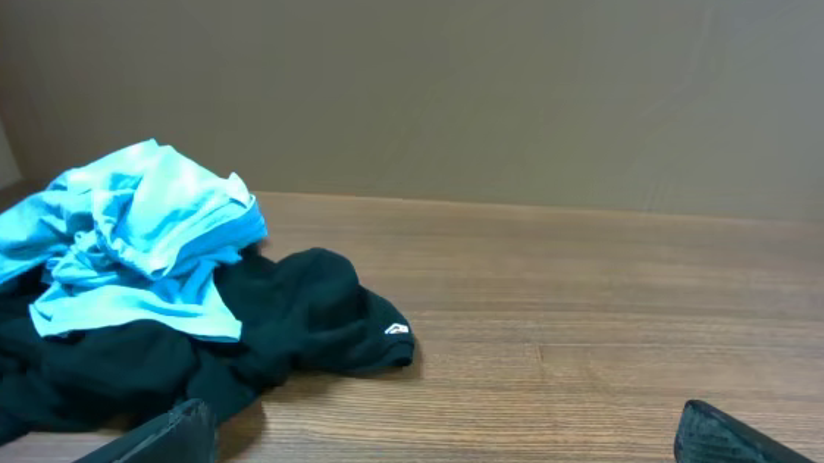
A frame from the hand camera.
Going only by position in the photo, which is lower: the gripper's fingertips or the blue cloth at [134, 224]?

the gripper's fingertips

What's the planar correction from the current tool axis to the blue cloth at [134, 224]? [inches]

8.9 in left, 2.2 in down

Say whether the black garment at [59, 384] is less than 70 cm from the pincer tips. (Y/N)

Y

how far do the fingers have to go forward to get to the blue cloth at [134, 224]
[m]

0.241 m

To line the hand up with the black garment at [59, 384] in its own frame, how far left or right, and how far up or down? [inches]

8.9 in left, 4.6 in down

